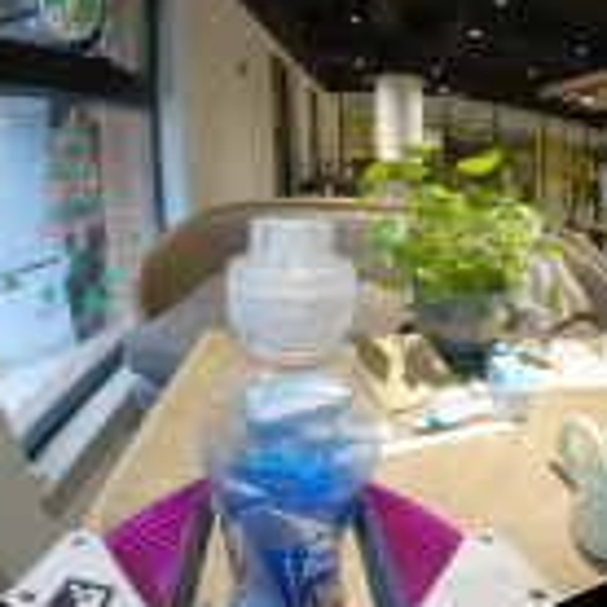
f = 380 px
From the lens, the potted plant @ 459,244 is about 45.2 centimetres away.
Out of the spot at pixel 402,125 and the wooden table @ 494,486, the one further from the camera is the spot at pixel 402,125.
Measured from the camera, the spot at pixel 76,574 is 6.4 centimetres away.
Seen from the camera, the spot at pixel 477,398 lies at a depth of 42.5 centimetres.
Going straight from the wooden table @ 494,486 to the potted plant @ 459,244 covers 28.9 centimetres.
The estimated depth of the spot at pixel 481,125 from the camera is 544.2 centimetres.
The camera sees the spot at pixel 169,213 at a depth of 172.2 centimetres.
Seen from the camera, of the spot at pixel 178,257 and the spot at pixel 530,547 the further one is the spot at pixel 178,257.
